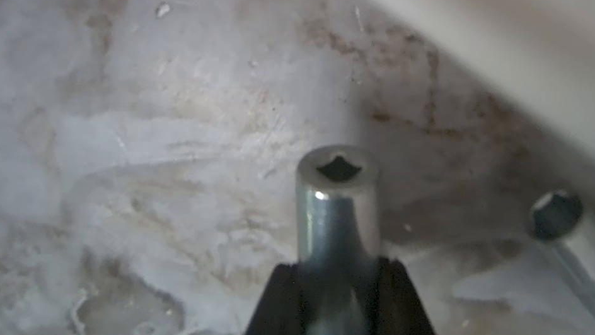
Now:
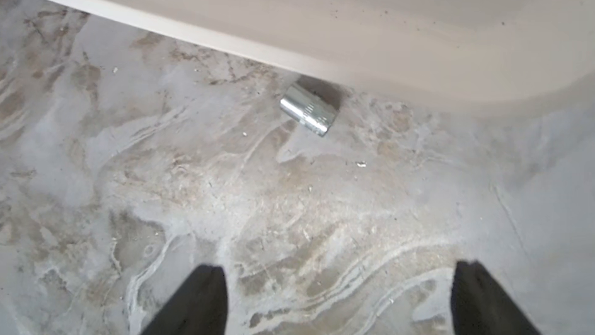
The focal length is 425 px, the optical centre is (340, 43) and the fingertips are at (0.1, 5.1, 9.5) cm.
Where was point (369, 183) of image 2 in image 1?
out of view
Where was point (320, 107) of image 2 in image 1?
out of view
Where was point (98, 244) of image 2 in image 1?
[49, 288]
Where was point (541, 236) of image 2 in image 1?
out of view
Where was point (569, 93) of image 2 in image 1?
out of view
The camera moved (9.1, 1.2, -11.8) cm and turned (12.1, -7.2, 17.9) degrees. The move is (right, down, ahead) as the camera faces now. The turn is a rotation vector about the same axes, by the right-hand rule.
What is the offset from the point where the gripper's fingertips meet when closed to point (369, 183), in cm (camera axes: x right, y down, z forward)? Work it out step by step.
Match in image 1: out of view, so can't triangulate
Estimated depth ≈ 19.8 cm
Right of the camera ≈ 1.3 cm
Down from the camera ≈ 6.1 cm
Offset = (right, down, depth) - fingertips = (1.3, 6.1, 19.8) - (0.1, 5.1, 9.5) = (1.2, 1.0, 10.3) cm
Between the fingers? no
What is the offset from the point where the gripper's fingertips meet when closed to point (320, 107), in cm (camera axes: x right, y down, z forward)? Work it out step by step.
Match in image 1: out of view, so can't triangulate
Estimated depth ≈ 18.7 cm
Right of the camera ≈ -0.9 cm
Down from the camera ≈ 2.6 cm
Offset = (right, down, depth) - fingertips = (-0.9, 2.6, 18.7) - (0.1, 5.1, 9.5) = (-1.0, -2.5, 9.2) cm
Between the fingers? no
